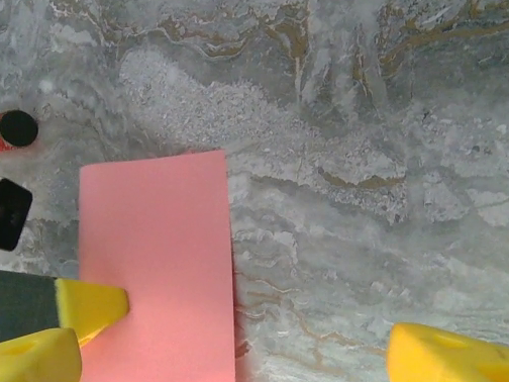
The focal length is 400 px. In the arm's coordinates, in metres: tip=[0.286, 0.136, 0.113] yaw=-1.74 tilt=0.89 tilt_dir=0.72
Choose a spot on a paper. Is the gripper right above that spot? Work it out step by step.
Paper: at (155, 215)
Where the gripper would land: (395, 288)
Gap right in the picture ≈ -0.147 m
Gap up in the picture ≈ 0.034 m
Picture right, in the arm's axes = (cos(yaw), sin(yaw)) = (cos(-1.74), sin(-1.74)) = (-0.168, -0.986)
Picture up, in the arm's axes = (-sin(yaw), cos(yaw)) = (0.986, -0.168)
Move = gap right × picture right + gap up × picture up = -0.147 × (-0.168, -0.986) + 0.034 × (0.986, -0.168) = (0.058, 0.139) m
Goal = tip + move = (0.286, 0.136) + (0.058, 0.139) = (0.344, 0.275) m
Length of the move = √(0.058² + 0.139²) = 0.151 m
Lined up (within 0.02 m)? 0.151 ≥ 0.02, so no
